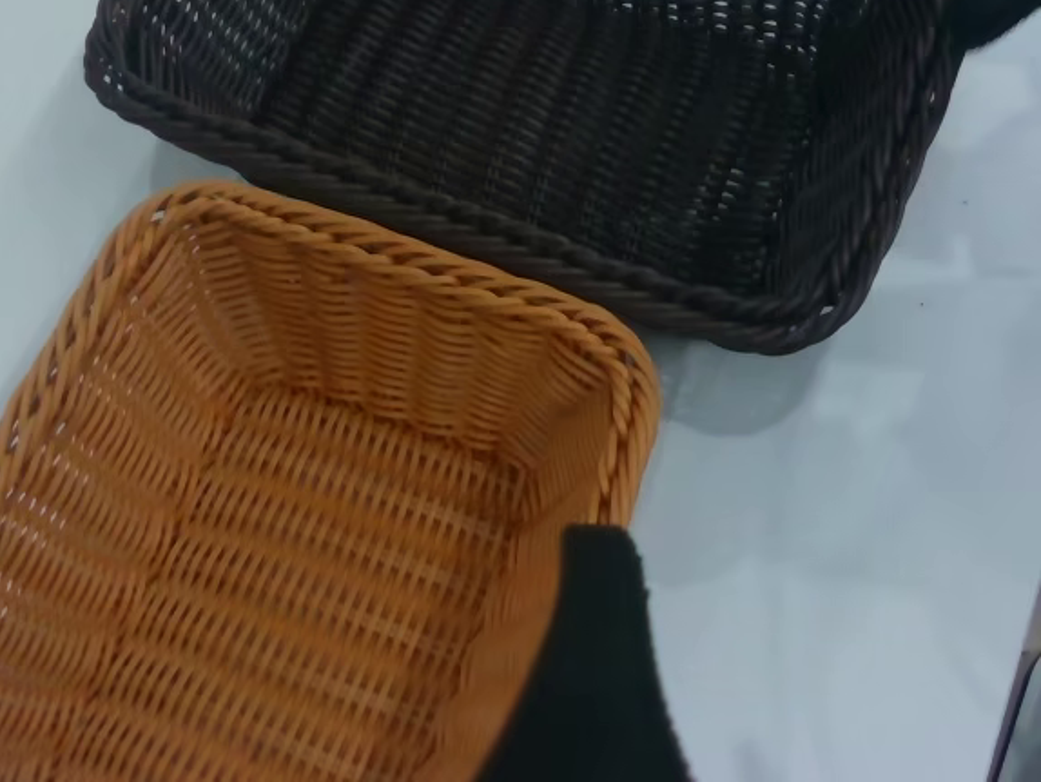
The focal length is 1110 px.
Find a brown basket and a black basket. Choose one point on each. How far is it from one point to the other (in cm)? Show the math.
Brown basket: at (245, 545), depth ≈ 42.9 cm
Black basket: at (668, 115), depth ≈ 50.2 cm
Gap in the image plane ≈ 25.3 cm
Depth gap = 50.2 - 42.9 = 7.3 cm
Straight-line distance = √(gap in the image plane² + depth gap²) = √(25.3² + 7.3²) = 26.3 cm
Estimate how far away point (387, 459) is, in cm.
43.4
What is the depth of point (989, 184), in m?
0.481
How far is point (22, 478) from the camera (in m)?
0.355
